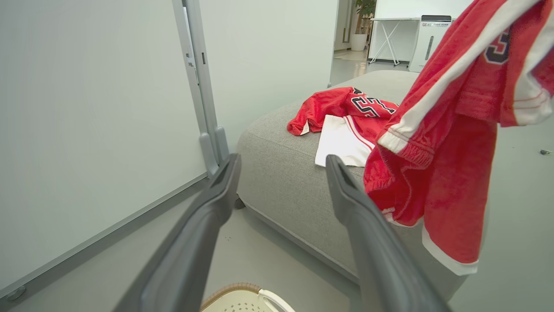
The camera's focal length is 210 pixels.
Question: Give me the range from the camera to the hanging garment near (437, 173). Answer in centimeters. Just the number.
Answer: 21.7

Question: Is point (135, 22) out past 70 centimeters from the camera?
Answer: No.

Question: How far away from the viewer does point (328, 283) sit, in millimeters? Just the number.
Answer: 530

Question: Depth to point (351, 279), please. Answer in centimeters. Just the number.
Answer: 46.4

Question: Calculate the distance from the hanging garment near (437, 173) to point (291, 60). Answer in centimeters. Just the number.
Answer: 94.3

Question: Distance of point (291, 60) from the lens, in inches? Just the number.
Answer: 40.8

